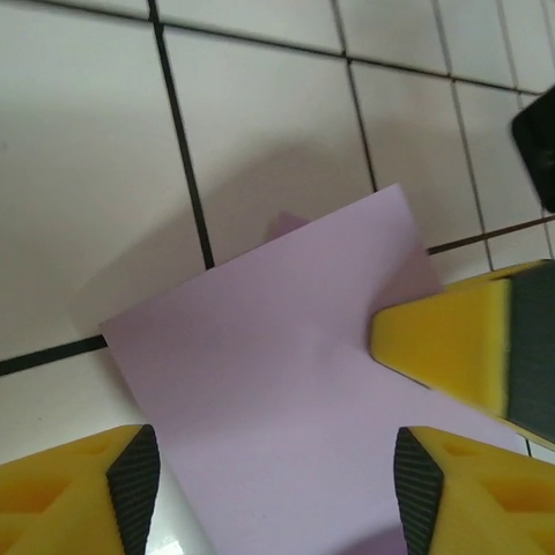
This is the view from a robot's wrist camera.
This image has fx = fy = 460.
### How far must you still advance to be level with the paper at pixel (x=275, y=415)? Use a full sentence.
Along the gripper's pointing direction, the paper at pixel (x=275, y=415) lies ahead of the fingertips by 0.037 m.

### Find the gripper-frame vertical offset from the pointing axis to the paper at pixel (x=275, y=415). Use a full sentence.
In gripper coordinates, the vertical correction needed to align with the paper at pixel (x=275, y=415) is 0.026 m down.

